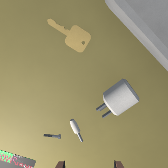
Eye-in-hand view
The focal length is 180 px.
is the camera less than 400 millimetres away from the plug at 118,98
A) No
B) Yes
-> B)
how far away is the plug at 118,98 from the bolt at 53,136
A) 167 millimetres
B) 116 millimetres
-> B)
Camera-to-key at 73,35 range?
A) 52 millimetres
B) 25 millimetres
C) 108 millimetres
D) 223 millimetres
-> D)
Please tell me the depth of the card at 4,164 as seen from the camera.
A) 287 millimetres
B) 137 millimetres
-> A)
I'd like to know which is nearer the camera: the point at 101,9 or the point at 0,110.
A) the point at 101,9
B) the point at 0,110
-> A)
